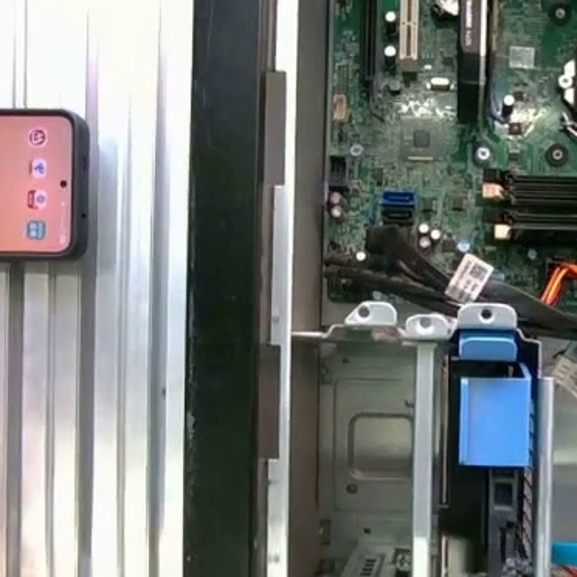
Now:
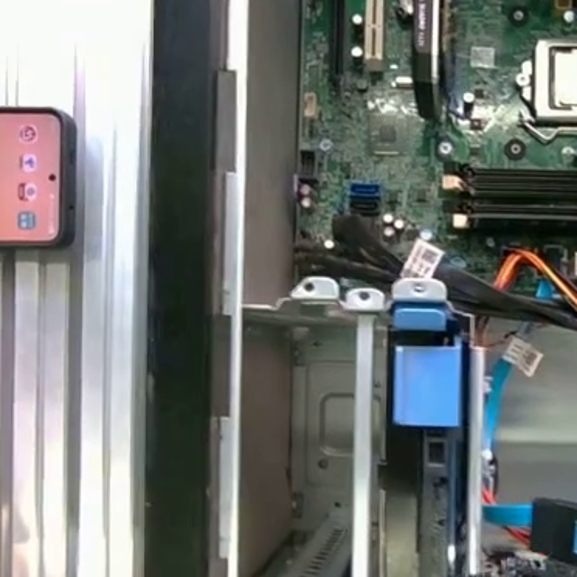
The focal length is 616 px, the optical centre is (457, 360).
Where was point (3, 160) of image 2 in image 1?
[11, 165]
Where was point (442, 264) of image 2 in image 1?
[490, 280]
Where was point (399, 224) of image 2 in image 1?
[435, 234]
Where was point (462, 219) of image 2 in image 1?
[505, 230]
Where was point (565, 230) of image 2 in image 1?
out of view
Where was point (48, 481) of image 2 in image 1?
[59, 506]
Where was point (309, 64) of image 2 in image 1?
[338, 64]
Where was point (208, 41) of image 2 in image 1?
[256, 37]
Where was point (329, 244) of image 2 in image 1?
[361, 256]
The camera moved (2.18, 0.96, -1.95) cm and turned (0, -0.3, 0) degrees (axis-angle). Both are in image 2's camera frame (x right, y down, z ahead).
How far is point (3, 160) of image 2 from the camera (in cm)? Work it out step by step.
In image 1: (11, 165)
Lens distortion: too large to triangulate
Depth by eye ~ 34.3 cm
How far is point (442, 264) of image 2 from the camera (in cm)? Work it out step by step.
In image 1: (490, 280)
Lens distortion: small
Without the rotation = (490, 280) rotated by (0, 0.3, 0) degrees = (493, 280)
Shift in x = 493 - 442 = 51 px
Pixels from centre = 493 - 457 = 36 px
Depth = (focal length * move right - pixels from centre * move ahead) / shift = (616 * 2.18 - 36 * (-1.95)) / 51 = (1342.88 - (-70.2)) / 51 = 1413.08 / 51 = 27.7 cm
